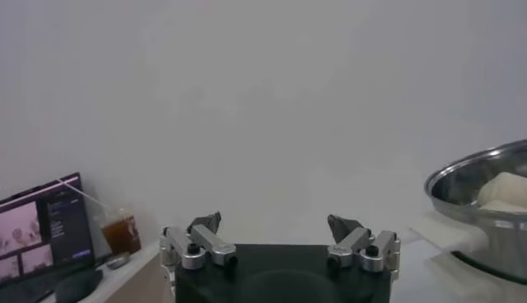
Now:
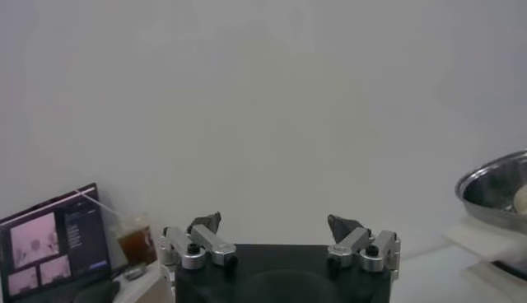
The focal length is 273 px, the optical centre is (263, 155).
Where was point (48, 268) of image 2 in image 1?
[30, 257]
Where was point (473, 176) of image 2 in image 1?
[441, 173]
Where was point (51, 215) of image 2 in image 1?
[33, 204]
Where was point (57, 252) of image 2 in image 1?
[39, 241]
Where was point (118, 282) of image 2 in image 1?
[100, 271]
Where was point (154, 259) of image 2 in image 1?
[138, 249]
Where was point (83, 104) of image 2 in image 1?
[66, 92]
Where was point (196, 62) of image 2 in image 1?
[182, 53]
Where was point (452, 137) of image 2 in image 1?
[430, 135]
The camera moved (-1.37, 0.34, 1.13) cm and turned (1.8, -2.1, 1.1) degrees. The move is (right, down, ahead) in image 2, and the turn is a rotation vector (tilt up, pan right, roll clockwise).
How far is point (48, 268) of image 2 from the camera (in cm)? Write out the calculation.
In image 1: (30, 257)
Lens distortion: small
With the camera's turn undone = (30, 257) rotated by (-1.8, 2.1, -1.1) degrees = (46, 268)
Shift in x = 46 − 48 = -2 px, too small to triangulate
Depth ≈ 76.2 cm
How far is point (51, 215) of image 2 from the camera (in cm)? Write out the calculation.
In image 1: (33, 204)
Lens distortion: small
With the camera's turn undone = (33, 204) rotated by (-1.8, 2.1, -1.1) degrees = (49, 216)
Shift in x = 49 − 51 = -2 px, too small to triangulate
Depth ≈ 79.0 cm
